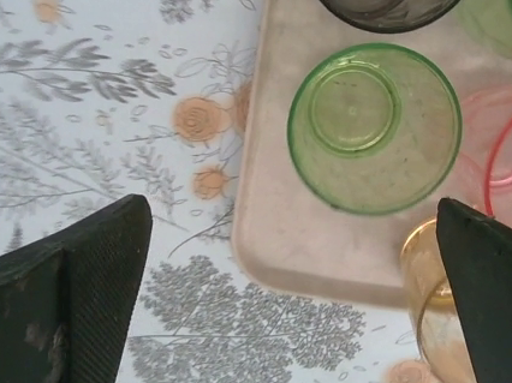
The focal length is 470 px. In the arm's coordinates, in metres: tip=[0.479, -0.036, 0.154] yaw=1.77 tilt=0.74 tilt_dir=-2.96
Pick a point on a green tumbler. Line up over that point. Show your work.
Green tumbler: at (375, 129)
Going straight down, the gripper lands at: (290, 149)
Offset right in the image ≈ 0.049 m
Offset up in the image ≈ 0.012 m
Image right, in the arm's axes = (cos(yaw), sin(yaw)) = (cos(1.77), sin(1.77)) = (-0.198, 0.980)
Image up, in the arm's axes = (-sin(yaw), cos(yaw)) = (-0.980, -0.198)
Move = offset right × image right + offset up × image up = 0.049 × (-0.198, 0.980) + 0.012 × (-0.980, -0.198) = (-0.021, 0.046) m
Goal = tip + move = (0.479, -0.036) + (-0.021, 0.046) = (0.458, 0.010) m
Distance to move = √((-0.021)² + 0.046²) = 0.051 m
Lined up already (within 0.02 m)? 0.051 ≥ 0.02, so no
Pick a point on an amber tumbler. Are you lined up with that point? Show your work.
Amber tumbler: at (436, 322)
Going straight down, the gripper lands at: (290, 149)
Offset right in the image ≈ 0.067 m
Offset up in the image ≈ -0.071 m
Image right, in the arm's axes = (cos(yaw), sin(yaw)) = (cos(1.77), sin(1.77)) = (-0.198, 0.980)
Image up, in the arm's axes = (-sin(yaw), cos(yaw)) = (-0.980, -0.198)
Move = offset right × image right + offset up × image up = 0.067 × (-0.198, 0.980) + (-0.071) × (-0.980, -0.198) = (0.056, 0.080) m
Goal = tip + move = (0.479, -0.036) + (0.056, 0.080) = (0.535, 0.044) m
Distance to move = √(0.056² + 0.080²) = 0.098 m
Lined up (within 0.02 m)? 0.098 ≥ 0.02, so no
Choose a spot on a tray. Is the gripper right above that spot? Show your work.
Tray: at (304, 256)
Going straight down, the gripper lands at: (290, 149)
Offset right in the image ≈ 0.008 m
Offset up in the image ≈ -0.068 m
Image right, in the arm's axes = (cos(yaw), sin(yaw)) = (cos(1.77), sin(1.77)) = (-0.198, 0.980)
Image up, in the arm's axes = (-sin(yaw), cos(yaw)) = (-0.980, -0.198)
Move = offset right × image right + offset up × image up = 0.008 × (-0.198, 0.980) + (-0.068) × (-0.980, -0.198) = (0.065, 0.021) m
Goal = tip + move = (0.479, -0.036) + (0.065, 0.021) = (0.544, -0.015) m
Distance to move = √(0.065² + 0.021²) = 0.068 m
Lined up (within 0.02 m)? 0.068 ≥ 0.02, so no
